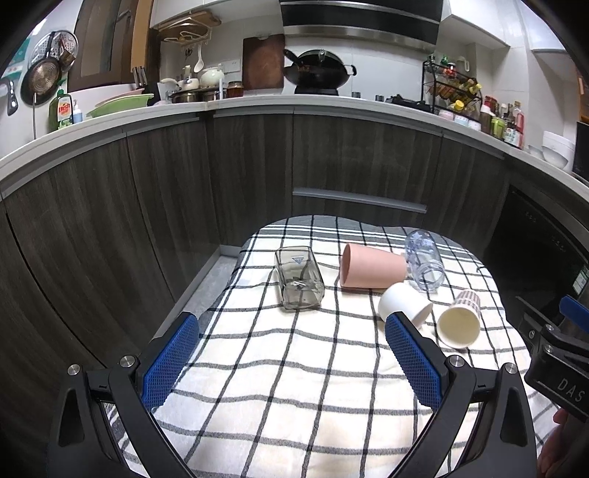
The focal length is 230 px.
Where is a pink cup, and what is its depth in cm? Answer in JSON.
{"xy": [364, 267], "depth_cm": 33.8}
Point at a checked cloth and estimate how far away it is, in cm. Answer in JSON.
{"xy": [277, 392], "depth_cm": 22.4}
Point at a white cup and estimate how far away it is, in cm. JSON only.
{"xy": [399, 298], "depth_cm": 27.7}
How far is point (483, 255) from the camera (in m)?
0.841
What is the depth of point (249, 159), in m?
0.872
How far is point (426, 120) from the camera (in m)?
0.609
